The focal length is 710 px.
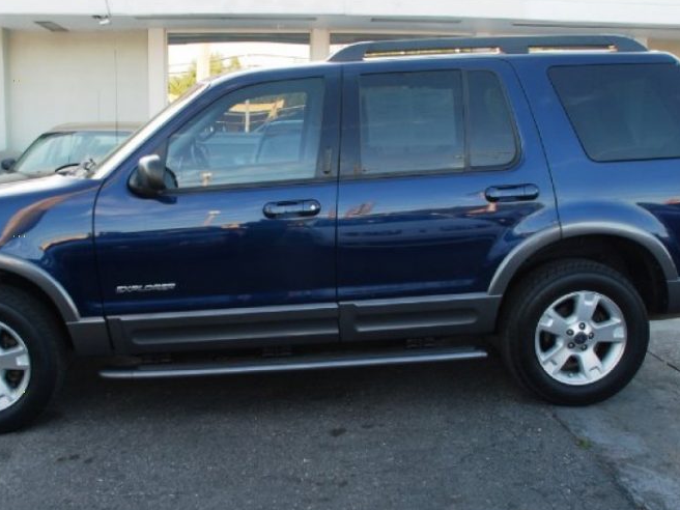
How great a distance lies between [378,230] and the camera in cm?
379

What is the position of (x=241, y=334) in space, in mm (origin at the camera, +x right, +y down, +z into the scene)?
(-536, 428, 3806)

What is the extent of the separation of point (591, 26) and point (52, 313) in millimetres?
9865

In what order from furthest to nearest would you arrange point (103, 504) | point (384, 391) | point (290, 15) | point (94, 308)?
point (290, 15) > point (384, 391) > point (94, 308) > point (103, 504)

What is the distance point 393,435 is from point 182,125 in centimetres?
202

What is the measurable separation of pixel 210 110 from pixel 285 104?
414 mm

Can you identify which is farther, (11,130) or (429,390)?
(11,130)

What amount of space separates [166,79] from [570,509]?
1003cm

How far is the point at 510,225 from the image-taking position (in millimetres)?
3901

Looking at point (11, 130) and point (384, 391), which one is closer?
point (384, 391)

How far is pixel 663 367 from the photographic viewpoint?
4947 millimetres

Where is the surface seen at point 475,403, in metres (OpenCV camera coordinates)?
(0.80, 0.88, 4.25)

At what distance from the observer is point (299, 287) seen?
12.4 ft

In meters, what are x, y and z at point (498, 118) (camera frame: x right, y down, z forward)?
(0.88, -0.77, 4.01)

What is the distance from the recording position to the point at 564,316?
4.11 metres

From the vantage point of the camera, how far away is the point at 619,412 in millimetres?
4167

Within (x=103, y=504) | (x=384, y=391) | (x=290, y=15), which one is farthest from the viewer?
(x=290, y=15)

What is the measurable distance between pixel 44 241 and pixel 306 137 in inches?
58.7

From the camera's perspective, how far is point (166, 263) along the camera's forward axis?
12.0 feet

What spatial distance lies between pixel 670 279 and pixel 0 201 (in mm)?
3702

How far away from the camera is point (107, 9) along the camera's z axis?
385 inches

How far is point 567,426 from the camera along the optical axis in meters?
3.95

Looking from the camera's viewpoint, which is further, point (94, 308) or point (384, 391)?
point (384, 391)
